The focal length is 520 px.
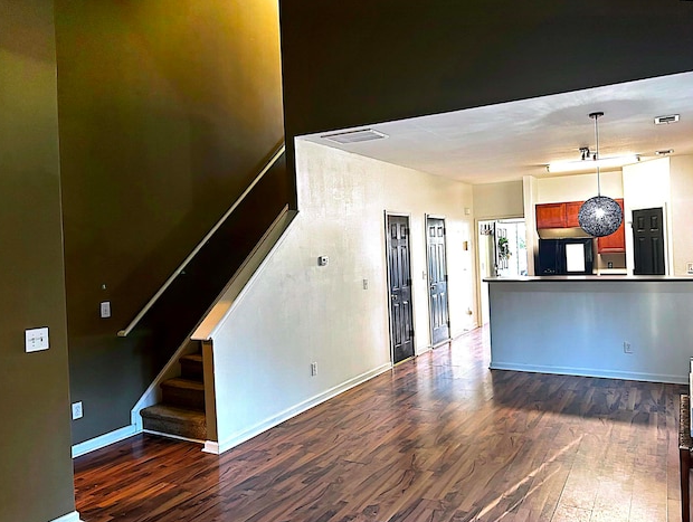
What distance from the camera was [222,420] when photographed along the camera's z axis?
13.4 feet

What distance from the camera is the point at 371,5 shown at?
463 centimetres

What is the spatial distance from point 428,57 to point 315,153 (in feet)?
4.94

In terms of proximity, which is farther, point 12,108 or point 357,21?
point 357,21

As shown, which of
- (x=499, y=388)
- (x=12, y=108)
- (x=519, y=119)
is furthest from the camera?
(x=499, y=388)

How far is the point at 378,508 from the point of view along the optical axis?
10.1 feet

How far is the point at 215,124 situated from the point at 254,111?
0.79m

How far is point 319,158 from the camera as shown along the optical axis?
538 cm

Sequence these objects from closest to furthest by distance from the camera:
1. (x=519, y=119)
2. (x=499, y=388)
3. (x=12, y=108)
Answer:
(x=12, y=108) → (x=519, y=119) → (x=499, y=388)

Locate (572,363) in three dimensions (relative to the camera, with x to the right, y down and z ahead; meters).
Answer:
(2.61, 1.19, 6.01)

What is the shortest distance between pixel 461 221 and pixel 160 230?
5427mm

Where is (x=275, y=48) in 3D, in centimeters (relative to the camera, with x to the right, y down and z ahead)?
(-95, -283, 689)

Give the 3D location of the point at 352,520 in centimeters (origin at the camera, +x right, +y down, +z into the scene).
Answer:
(3, 147, 294)

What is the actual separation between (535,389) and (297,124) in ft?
12.0

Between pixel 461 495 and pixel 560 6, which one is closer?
pixel 461 495

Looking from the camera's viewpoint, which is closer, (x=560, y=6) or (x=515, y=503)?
(x=515, y=503)

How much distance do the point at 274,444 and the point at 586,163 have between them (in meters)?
5.64

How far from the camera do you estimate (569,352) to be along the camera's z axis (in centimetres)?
602

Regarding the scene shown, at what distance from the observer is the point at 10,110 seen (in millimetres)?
2769

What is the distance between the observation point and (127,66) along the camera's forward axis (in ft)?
15.7

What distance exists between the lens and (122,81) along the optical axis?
15.5 feet

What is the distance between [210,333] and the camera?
3958 millimetres

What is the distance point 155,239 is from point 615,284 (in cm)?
488
